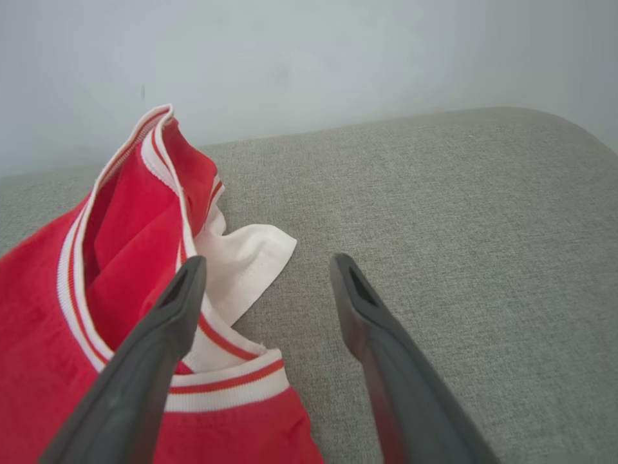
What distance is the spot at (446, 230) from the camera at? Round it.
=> roughly 20 cm
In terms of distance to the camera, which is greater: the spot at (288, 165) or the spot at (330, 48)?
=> the spot at (330, 48)
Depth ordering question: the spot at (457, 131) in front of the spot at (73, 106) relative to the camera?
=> yes
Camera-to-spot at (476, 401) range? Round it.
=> roughly 14 cm
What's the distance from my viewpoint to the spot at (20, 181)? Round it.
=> roughly 24 cm
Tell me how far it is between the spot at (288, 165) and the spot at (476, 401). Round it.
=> roughly 19 cm
